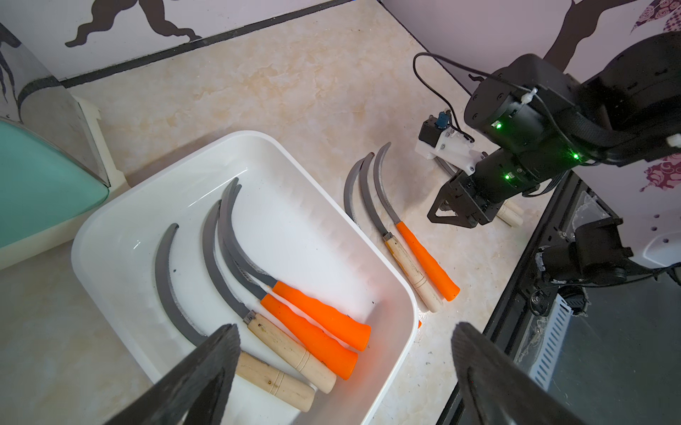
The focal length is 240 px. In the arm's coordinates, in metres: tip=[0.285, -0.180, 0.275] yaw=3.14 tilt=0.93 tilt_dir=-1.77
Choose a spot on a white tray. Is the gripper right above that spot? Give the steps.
White tray: pixel (299, 236)
Where the gripper would land: (295, 325)
Error right in the image ≈ -0.003 m
Error up in the image ≈ 0.117 m
Image right, in the arm's axes = (cos(yaw), sin(yaw)) = (cos(3.14), sin(3.14)) = (-1.000, 0.002)
Image up, in the arm's axes = (-sin(yaw), cos(yaw)) = (-0.002, -1.000)
Move = error right × image right + error up × image up = -0.003 × (-1.000, 0.002) + 0.117 × (-0.002, -1.000) = (0.003, -0.117) m
Target = tip + move = (0.285, -0.180) + (0.003, -0.117) = (0.288, -0.297) m
Length of the move = √(0.003² + (-0.117)²) = 0.117 m
Lined up (within 0.02 m)? 0.117 ≥ 0.02, so no
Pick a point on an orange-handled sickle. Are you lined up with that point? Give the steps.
Orange-handled sickle: pixel (448, 288)
Where the gripper would land: (295, 325)
Error right in the image ≈ 0.241 m
Error up in the image ≈ 0.049 m
Image right, in the arm's axes = (cos(yaw), sin(yaw)) = (cos(3.14), sin(3.14)) = (-1.000, 0.002)
Image up, in the arm's axes = (-sin(yaw), cos(yaw)) = (-0.002, -1.000)
Move = error right × image right + error up × image up = 0.241 × (-1.000, 0.002) + 0.049 × (-0.002, -1.000) = (-0.241, -0.049) m
Target = tip + move = (0.285, -0.180) + (-0.241, -0.049) = (0.044, -0.229) m
Length of the move = √((-0.241)² + (-0.049)²) = 0.246 m
Lined up (within 0.02 m)? 0.246 ≥ 0.02, so no
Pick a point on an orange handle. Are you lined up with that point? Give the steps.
Orange handle: pixel (339, 359)
Where the gripper would land: (295, 325)
Error right in the image ≈ 0.057 m
Error up in the image ≈ -0.037 m
Image right, in the arm's axes = (cos(yaw), sin(yaw)) = (cos(3.14), sin(3.14)) = (-1.000, 0.002)
Image up, in the arm's axes = (-sin(yaw), cos(yaw)) = (-0.002, -1.000)
Move = error right × image right + error up × image up = 0.057 × (-1.000, 0.002) + (-0.037) × (-0.002, -1.000) = (-0.057, 0.037) m
Target = tip + move = (0.285, -0.180) + (-0.057, 0.037) = (0.228, -0.143) m
Length of the move = √((-0.057)² + 0.037²) = 0.068 m
Lined up (within 0.02 m)? 0.068 ≥ 0.02, so no
